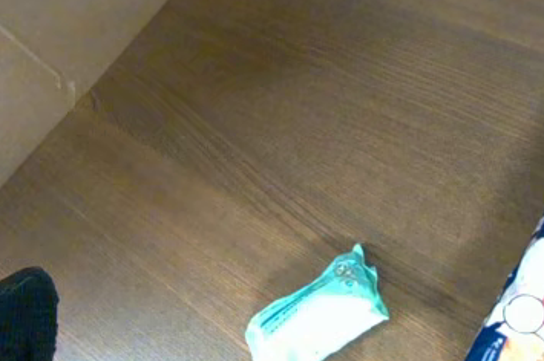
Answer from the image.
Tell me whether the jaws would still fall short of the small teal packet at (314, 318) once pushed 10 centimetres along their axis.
Yes
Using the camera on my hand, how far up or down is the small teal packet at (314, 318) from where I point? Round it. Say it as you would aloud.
Twenty-two centimetres down
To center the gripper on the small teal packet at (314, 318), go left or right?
Left
